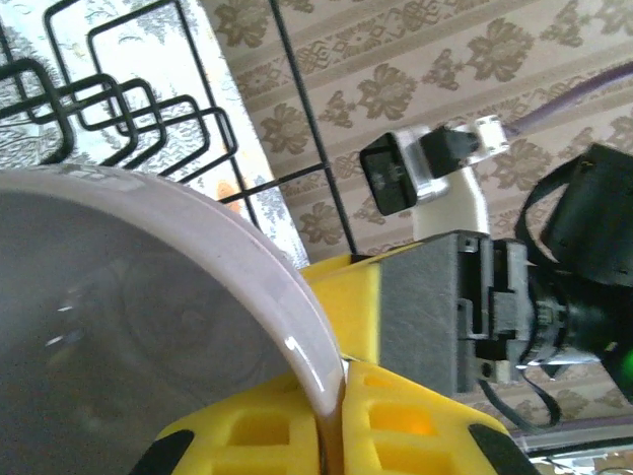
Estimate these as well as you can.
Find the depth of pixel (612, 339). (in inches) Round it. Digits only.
8

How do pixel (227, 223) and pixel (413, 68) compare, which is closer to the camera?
pixel (227, 223)

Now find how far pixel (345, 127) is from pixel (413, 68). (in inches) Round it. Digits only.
4

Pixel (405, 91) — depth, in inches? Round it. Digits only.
19

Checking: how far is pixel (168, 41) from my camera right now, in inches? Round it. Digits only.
13

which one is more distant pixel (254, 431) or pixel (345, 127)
pixel (345, 127)

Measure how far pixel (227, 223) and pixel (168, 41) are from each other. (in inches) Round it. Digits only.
13

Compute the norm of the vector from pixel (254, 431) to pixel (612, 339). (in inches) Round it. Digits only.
9

